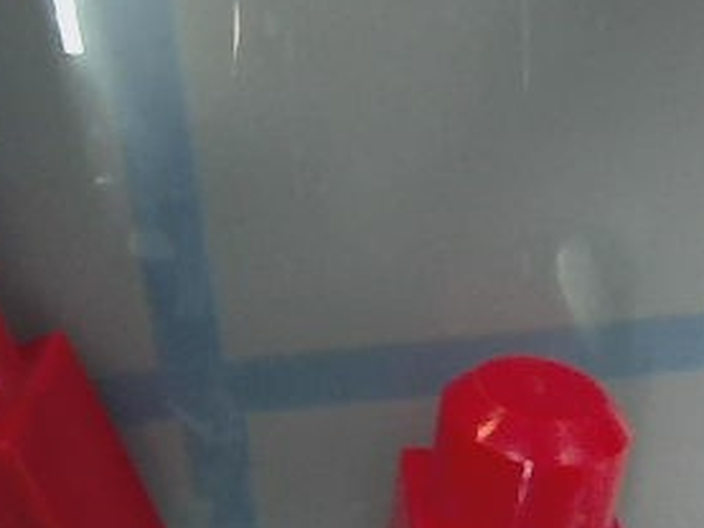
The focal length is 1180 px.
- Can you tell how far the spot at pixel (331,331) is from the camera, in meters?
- 0.180 m.
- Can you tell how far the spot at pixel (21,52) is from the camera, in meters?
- 0.161 m.
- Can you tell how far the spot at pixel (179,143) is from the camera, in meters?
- 0.167 m.
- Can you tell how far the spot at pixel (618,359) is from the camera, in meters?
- 0.184 m.
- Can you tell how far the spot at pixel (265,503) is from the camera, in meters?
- 0.191 m.
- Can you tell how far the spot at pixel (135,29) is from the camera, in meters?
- 0.161 m.
